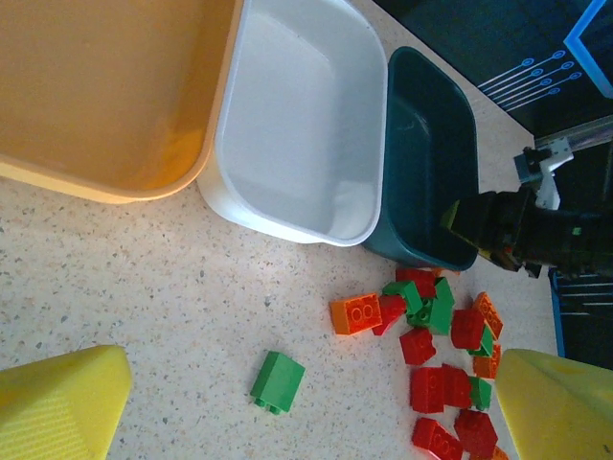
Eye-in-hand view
Q: Should someone push the orange brick @ [356, 315] rightward, as the camera sees it, to bring it within the gripper's reach?
A: no
Q: In a top-to-bottom list of what's in the photo, would the orange brick @ [356, 315] be placed after the green brick @ [275, 387]?
A: no
